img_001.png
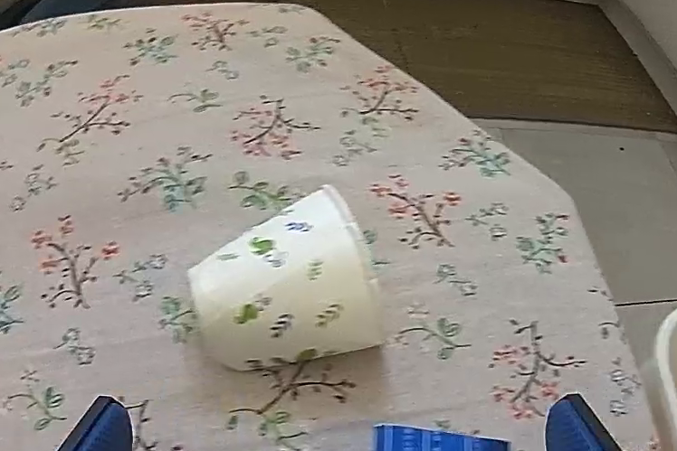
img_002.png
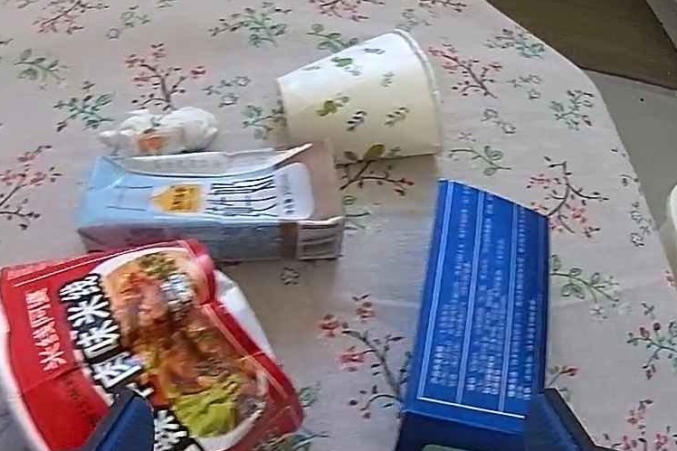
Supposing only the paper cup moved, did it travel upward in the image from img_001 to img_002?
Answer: Yes.
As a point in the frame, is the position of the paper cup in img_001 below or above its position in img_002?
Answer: Below.
